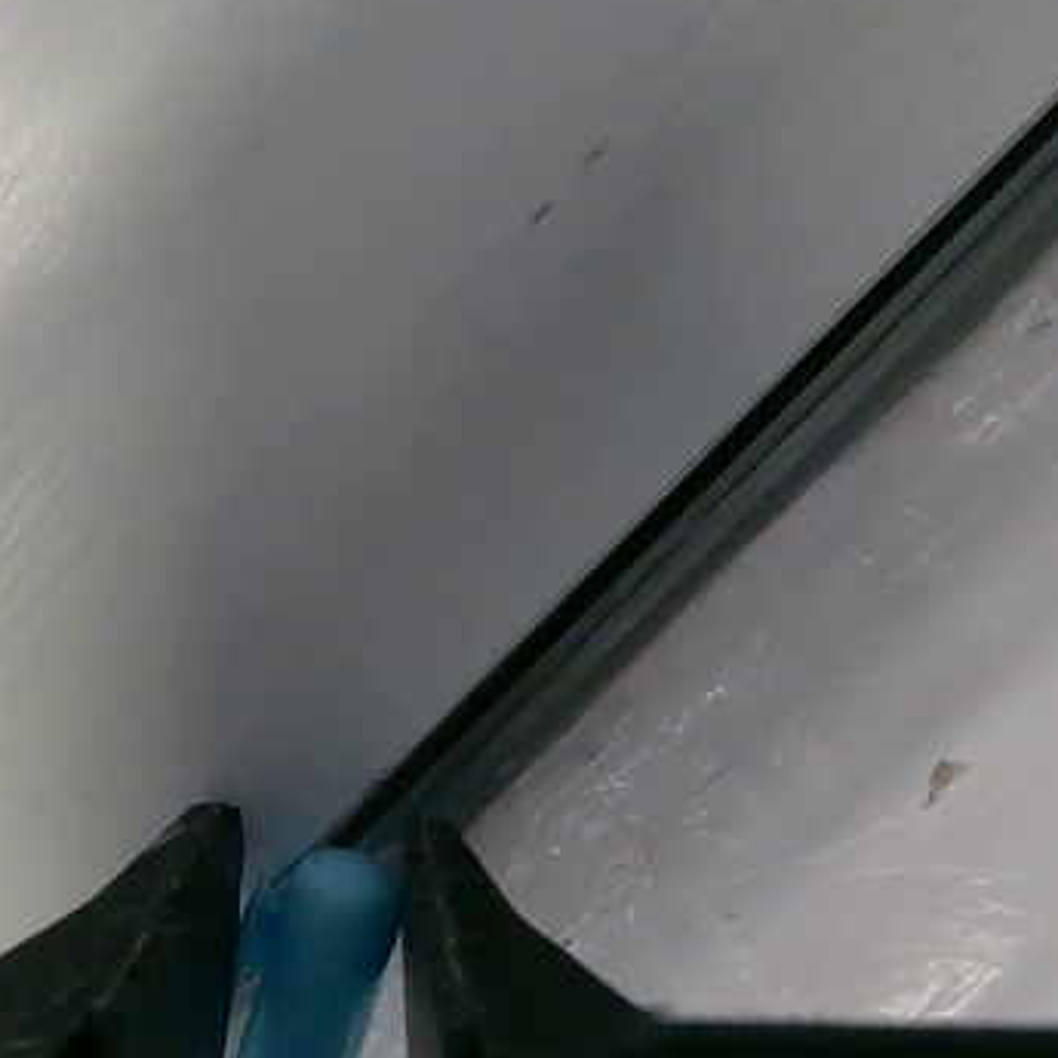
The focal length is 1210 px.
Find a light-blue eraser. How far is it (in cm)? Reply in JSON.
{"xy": [318, 936], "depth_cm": 14.2}
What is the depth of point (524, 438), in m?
0.133
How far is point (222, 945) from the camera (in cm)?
14.1
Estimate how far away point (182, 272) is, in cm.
11.8
